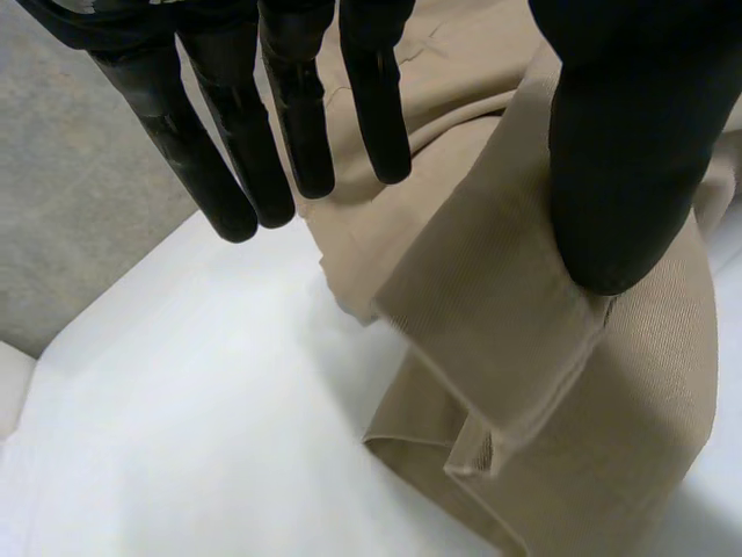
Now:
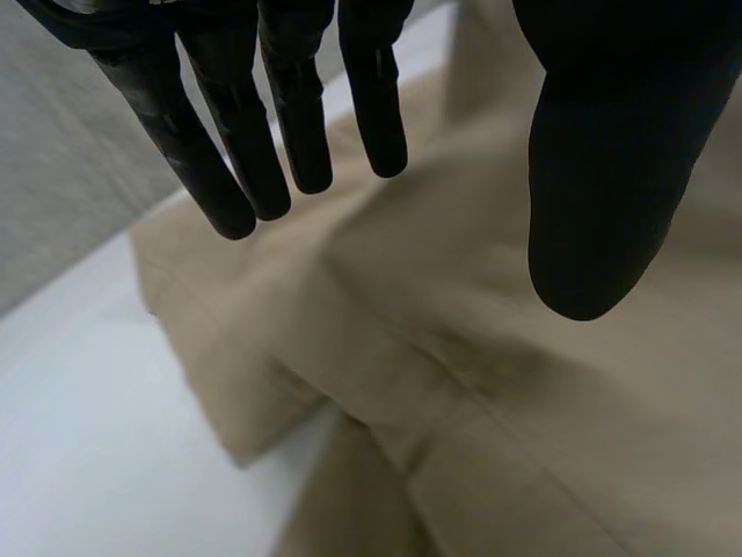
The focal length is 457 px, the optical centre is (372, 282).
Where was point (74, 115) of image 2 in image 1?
out of view
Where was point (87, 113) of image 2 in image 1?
out of view
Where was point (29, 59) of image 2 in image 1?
out of view
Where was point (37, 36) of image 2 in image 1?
out of view
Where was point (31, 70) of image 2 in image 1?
out of view
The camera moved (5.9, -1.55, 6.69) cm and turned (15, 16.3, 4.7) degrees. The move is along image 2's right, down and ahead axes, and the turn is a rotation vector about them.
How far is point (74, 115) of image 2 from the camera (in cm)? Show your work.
Same point in image 1: out of view, so can't triangulate
Estimated depth ≈ 50.5 cm
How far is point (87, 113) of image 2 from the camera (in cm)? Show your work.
Same point in image 1: out of view, so can't triangulate
Estimated depth ≈ 51.2 cm
